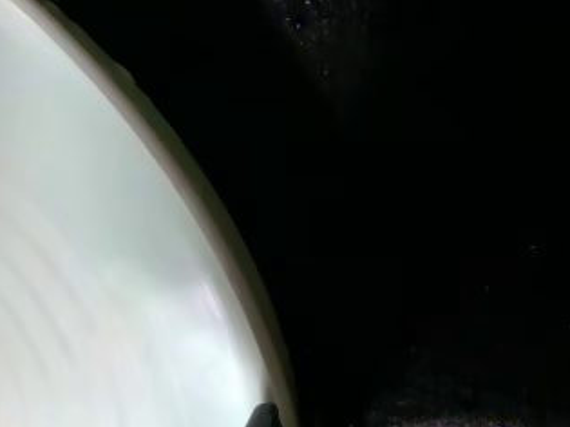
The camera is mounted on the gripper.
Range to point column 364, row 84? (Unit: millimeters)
Point column 364, row 84 sits about 79 millimeters away.
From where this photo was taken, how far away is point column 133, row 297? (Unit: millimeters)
Maybe 97 millimeters.
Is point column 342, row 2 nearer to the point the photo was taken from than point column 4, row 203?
Yes.
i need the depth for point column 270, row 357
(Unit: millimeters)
I'd say 92 millimeters.
